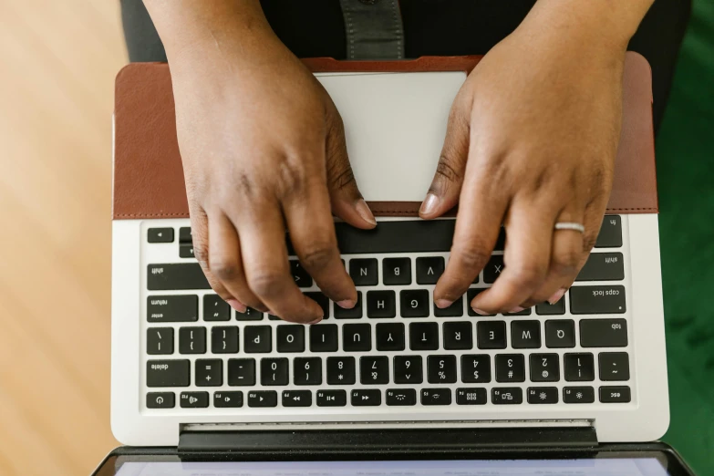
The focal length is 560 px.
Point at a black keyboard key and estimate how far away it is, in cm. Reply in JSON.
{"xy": [176, 277], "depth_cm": 32.4}
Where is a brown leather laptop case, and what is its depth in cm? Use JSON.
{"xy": [163, 162], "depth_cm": 32.7}
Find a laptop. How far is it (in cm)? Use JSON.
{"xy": [392, 331], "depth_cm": 31.6}
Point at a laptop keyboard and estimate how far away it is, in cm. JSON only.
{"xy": [386, 332], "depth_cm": 31.6}
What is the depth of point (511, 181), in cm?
28.2
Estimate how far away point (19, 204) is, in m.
0.41
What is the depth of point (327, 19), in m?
0.36
